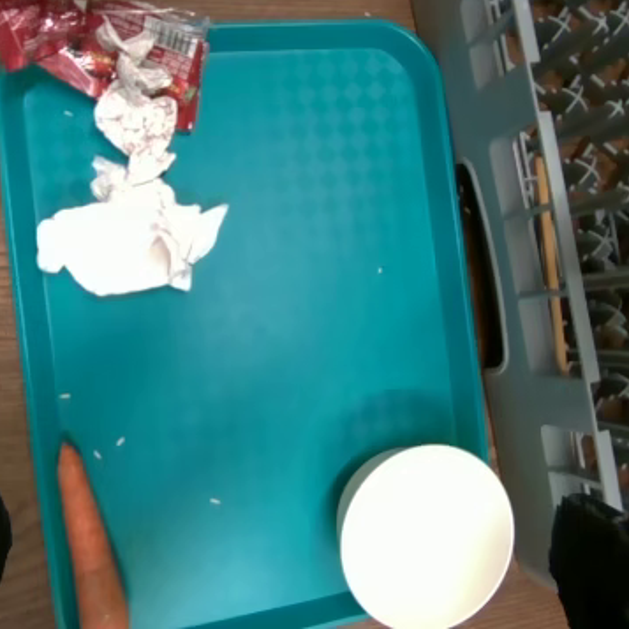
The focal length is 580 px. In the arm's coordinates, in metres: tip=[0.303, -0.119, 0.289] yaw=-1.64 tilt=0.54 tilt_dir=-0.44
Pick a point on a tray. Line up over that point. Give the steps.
Tray: pixel (228, 390)
Where the gripper would land: (188, 382)
Gap right in the picture ≈ 0.026 m
Gap up in the picture ≈ -0.006 m
Picture right, in the arm's axes = (cos(yaw), sin(yaw)) = (cos(-1.64), sin(-1.64)) = (-0.069, -0.998)
Picture up, in the arm's axes = (-sin(yaw), cos(yaw)) = (0.998, -0.069)
Move = gap right × picture right + gap up × picture up = 0.026 × (-0.069, -0.998) + (-0.006) × (0.998, -0.069) = (-0.008, -0.026) m
Target = tip + move = (0.303, -0.119) + (-0.008, -0.026) = (0.295, -0.145) m
Length of the move = √((-0.008)² + (-0.026)²) = 0.027 m
Lined up before the move (within 0.02 m)? 0.027 ≥ 0.02, so no
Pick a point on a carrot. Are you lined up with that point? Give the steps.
Carrot: pixel (94, 543)
Where the gripper would land: (188, 382)
Gap right in the picture ≈ -0.056 m
Gap up in the picture ≈ -0.097 m
Picture right, in the arm's axes = (cos(yaw), sin(yaw)) = (cos(-1.64), sin(-1.64)) = (-0.069, -0.998)
Picture up, in the arm's axes = (-sin(yaw), cos(yaw)) = (0.998, -0.069)
Move = gap right × picture right + gap up × picture up = -0.056 × (-0.069, -0.998) + (-0.097) × (0.998, -0.069) = (-0.093, 0.063) m
Target = tip + move = (0.303, -0.119) + (-0.093, 0.063) = (0.210, -0.056) m
Length of the move = √((-0.093)² + 0.063²) = 0.112 m
Lined up (within 0.02 m)? 0.112 ≥ 0.02, so no
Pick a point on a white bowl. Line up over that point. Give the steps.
White bowl: pixel (427, 522)
Where the gripper would land: (188, 382)
Gap right in the picture ≈ 0.148 m
Gap up in the picture ≈ -0.087 m
Picture right, in the arm's axes = (cos(yaw), sin(yaw)) = (cos(-1.64), sin(-1.64)) = (-0.069, -0.998)
Picture up, in the arm's axes = (-sin(yaw), cos(yaw)) = (0.998, -0.069)
Move = gap right × picture right + gap up × picture up = 0.148 × (-0.069, -0.998) + (-0.087) × (0.998, -0.069) = (-0.097, -0.142) m
Target = tip + move = (0.303, -0.119) + (-0.097, -0.142) = (0.206, -0.261) m
Length of the move = √((-0.097)² + (-0.142)²) = 0.172 m
Lined up before the move (within 0.02 m)? 0.172 ≥ 0.02, so no
